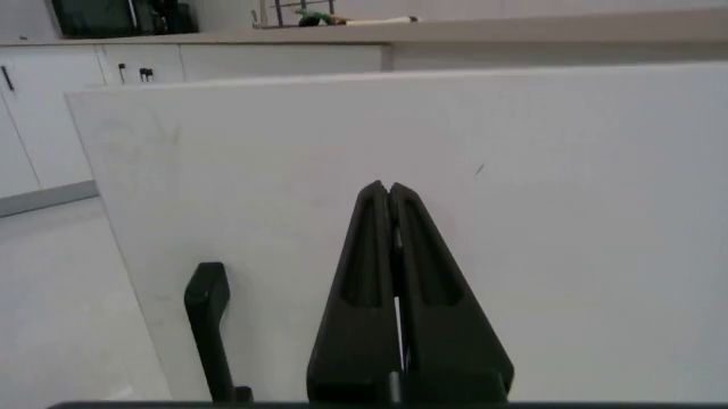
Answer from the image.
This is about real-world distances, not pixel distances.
Euclidean the spot at pixel 114,327–the spot at pixel 115,305	12.1 centimeters
greater camera distance (the spot at pixel 115,305, the spot at pixel 66,50)	the spot at pixel 66,50
camera proximity the spot at pixel 114,327 vs the spot at pixel 243,43	the spot at pixel 243,43
measured depth of the spot at pixel 79,72	162.5 centimeters
the spot at pixel 66,50 / the spot at pixel 105,331 distance	126.4 centimeters
range to the spot at pixel 490,52	31.6 centimeters
distance from camera to the spot at pixel 105,331	108.3 centimeters
